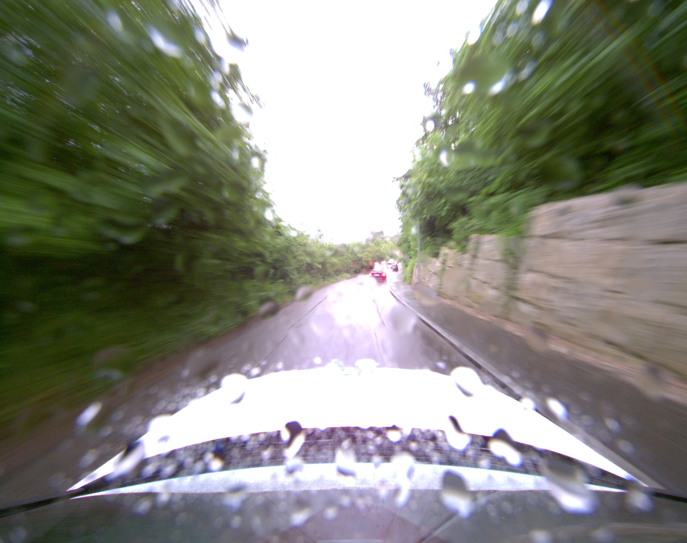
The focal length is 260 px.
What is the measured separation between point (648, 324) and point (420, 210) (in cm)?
1428

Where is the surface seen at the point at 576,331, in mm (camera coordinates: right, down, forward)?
(3721, 996, 4200)

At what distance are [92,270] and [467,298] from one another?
9.30 meters

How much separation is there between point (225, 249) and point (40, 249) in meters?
3.30

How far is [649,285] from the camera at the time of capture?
3194mm

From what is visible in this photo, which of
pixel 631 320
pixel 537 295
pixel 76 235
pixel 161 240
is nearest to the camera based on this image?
pixel 76 235

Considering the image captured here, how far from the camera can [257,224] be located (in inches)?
341

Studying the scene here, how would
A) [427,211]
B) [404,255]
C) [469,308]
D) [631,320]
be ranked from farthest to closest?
1. [404,255]
2. [427,211]
3. [469,308]
4. [631,320]

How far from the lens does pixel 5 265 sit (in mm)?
3055

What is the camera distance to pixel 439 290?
11.5 metres

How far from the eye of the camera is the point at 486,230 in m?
8.05

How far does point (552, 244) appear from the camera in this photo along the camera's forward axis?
4898 mm

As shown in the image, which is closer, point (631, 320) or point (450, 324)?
point (631, 320)

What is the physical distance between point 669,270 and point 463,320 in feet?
12.5

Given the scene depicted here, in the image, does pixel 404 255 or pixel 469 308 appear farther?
pixel 404 255

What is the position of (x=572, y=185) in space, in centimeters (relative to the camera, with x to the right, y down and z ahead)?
(598, -222, 687)

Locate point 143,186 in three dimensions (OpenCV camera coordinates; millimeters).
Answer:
(-2908, -1165, 3648)

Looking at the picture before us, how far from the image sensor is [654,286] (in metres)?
3.14

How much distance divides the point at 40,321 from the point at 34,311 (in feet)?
0.49

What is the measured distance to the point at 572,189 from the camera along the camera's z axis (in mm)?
6850

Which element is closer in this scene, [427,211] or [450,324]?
[450,324]

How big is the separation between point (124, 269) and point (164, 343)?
1491 millimetres

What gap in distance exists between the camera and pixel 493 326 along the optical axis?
5649 mm
